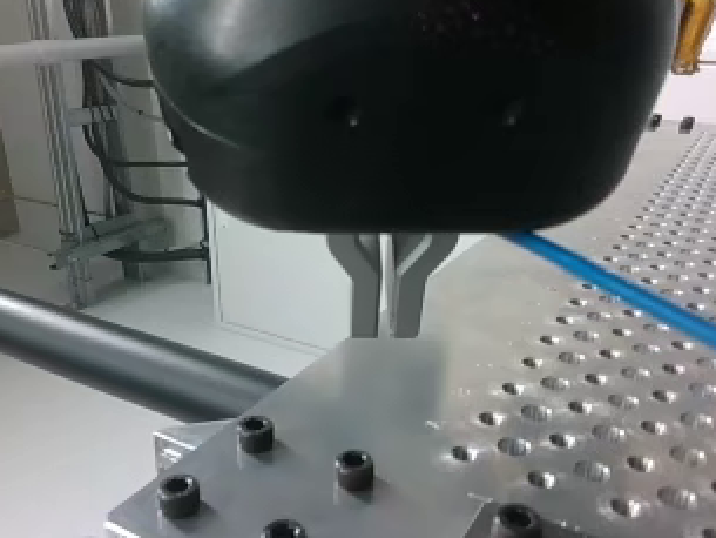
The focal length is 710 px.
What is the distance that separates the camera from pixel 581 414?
20.8 cm

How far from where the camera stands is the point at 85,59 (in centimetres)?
170.4

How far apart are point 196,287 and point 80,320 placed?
176.3 cm

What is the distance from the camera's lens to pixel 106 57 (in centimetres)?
185.0

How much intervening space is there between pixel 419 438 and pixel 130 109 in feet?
6.284

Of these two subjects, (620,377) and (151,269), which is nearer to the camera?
(620,377)

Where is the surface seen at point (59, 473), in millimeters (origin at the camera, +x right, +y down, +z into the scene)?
(-539, 369, 1267)

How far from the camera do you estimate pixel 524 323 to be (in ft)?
0.879

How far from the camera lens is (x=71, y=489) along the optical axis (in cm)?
122.4

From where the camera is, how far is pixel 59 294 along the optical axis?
78.40 inches

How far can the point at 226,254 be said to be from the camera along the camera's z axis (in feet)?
5.682

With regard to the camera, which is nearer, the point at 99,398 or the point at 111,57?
the point at 99,398

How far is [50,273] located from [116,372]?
201.7cm

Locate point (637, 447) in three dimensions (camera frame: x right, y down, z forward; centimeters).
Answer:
(7.5, 4.8, 19.3)

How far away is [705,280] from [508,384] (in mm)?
137

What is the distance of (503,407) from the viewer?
211 millimetres

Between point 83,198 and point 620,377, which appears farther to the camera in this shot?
point 83,198
